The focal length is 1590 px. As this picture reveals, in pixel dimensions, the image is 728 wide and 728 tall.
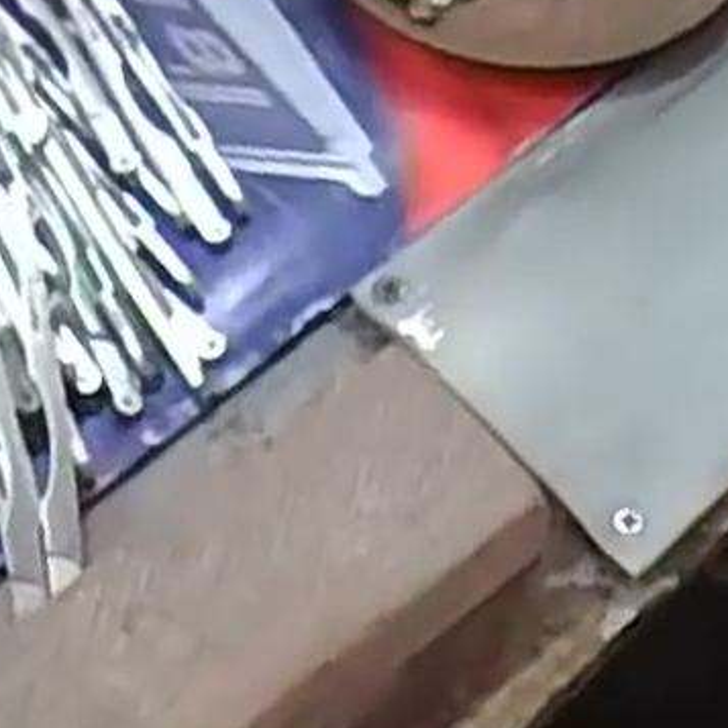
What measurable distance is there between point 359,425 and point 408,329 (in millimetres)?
46

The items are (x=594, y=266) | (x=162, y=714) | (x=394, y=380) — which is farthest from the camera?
(x=594, y=266)

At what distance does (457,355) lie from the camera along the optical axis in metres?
0.36

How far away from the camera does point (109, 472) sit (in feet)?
1.16

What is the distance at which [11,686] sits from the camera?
30.7 cm

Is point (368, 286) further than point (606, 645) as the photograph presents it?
Yes

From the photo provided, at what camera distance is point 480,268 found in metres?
0.37

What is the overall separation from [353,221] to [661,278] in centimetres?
7.6

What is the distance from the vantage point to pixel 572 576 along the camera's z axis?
34.2 cm

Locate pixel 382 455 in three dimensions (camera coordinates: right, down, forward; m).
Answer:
(0.004, 0.019, 0.322)

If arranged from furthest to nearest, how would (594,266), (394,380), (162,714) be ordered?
(594,266) > (394,380) > (162,714)

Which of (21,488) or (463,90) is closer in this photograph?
(21,488)

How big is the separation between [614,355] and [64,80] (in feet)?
0.51

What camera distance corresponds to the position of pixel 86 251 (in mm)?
372

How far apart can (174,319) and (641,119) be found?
0.12m

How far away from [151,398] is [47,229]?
0.152ft

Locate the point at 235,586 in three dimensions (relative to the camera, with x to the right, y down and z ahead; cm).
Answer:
(-2.5, 4.3, 31.0)

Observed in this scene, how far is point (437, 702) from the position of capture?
1.086ft

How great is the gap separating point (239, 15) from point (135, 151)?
58 mm

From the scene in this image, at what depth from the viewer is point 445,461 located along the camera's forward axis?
320 millimetres

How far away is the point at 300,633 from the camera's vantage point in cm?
30.4

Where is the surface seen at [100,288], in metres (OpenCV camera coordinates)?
(-0.060, -0.017, 0.369)

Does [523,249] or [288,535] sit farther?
[523,249]
